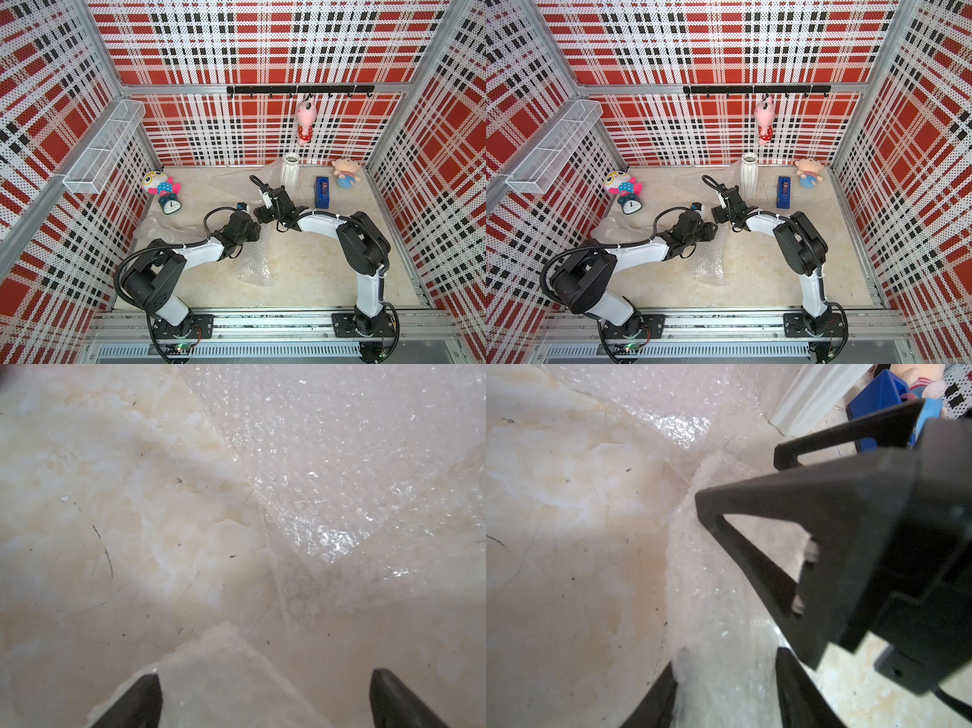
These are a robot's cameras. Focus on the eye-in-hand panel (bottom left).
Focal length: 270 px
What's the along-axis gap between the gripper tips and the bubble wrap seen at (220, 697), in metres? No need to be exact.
Approximately 0.04 m.
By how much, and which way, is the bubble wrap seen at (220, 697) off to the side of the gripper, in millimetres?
25 mm to the left.
